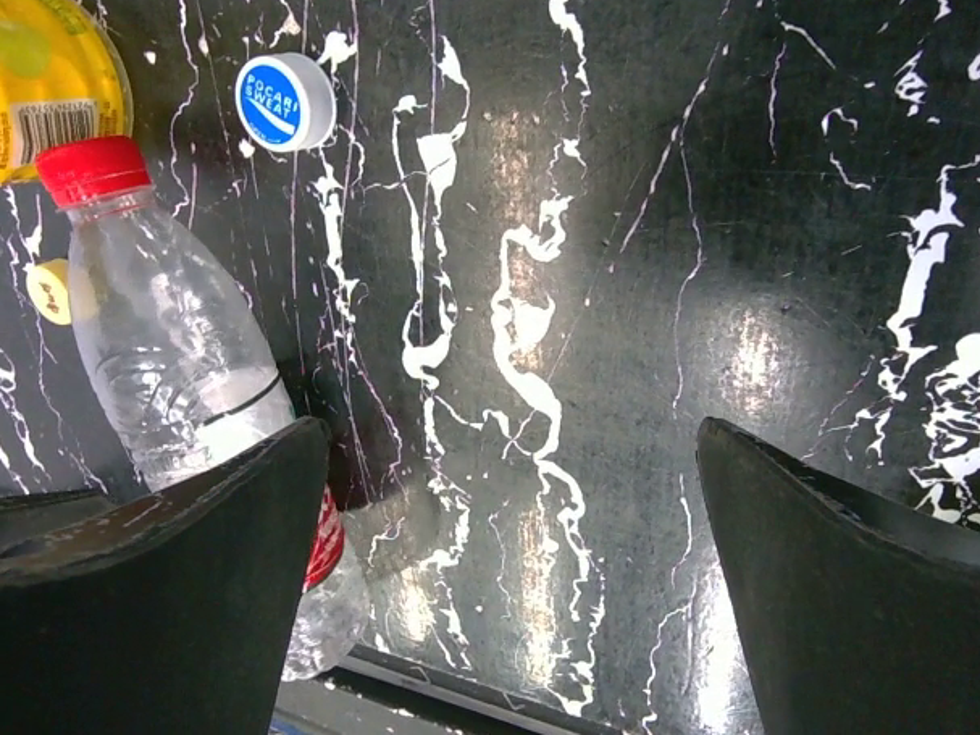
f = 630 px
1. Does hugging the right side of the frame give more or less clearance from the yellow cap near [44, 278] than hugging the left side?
More
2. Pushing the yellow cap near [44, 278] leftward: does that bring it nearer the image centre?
No
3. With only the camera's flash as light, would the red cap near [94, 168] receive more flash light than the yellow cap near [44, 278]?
Yes
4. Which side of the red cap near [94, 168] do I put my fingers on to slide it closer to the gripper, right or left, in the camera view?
Left
